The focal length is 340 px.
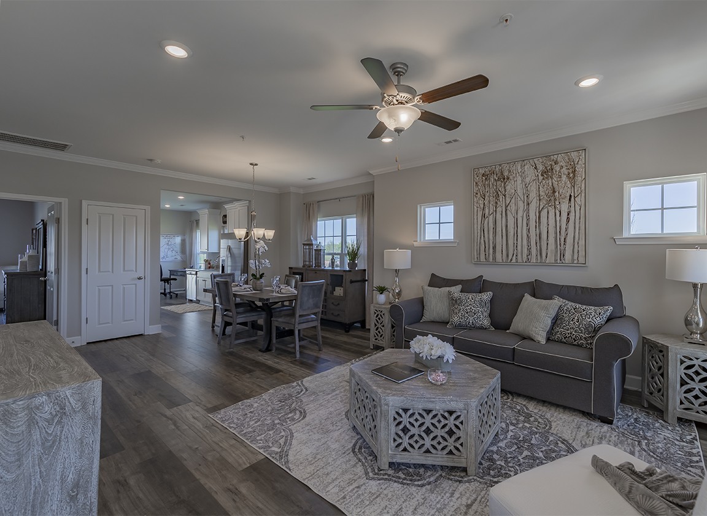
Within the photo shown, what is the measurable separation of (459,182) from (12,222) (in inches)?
375

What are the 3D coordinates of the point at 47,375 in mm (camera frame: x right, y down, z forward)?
(-1161, 444, 1298)

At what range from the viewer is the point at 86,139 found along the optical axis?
4.07m

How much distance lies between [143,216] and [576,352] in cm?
598

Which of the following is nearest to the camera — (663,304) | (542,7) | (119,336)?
(542,7)

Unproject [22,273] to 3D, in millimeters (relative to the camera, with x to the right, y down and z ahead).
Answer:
(-5417, 246, 5594)

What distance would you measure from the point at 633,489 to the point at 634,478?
0.26ft

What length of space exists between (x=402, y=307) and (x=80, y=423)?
126 inches

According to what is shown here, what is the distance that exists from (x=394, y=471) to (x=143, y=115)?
12.4 feet

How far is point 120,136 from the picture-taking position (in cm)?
396

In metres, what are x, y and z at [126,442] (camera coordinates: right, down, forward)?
(-1.59, 1.29, 2.40)

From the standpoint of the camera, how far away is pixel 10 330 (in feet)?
6.34

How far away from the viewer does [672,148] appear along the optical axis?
3.16 metres

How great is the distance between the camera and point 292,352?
179 inches

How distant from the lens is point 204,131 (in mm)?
3783

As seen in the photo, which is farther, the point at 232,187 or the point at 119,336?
the point at 232,187

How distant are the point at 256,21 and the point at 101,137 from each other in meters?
3.10

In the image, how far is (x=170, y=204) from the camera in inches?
366

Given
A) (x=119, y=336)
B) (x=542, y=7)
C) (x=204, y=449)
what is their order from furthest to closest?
(x=119, y=336) → (x=204, y=449) → (x=542, y=7)

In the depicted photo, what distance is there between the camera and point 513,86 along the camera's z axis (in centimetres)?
279

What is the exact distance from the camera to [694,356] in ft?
8.55

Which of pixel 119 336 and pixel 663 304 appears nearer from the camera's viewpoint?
pixel 663 304

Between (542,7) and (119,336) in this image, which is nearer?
(542,7)
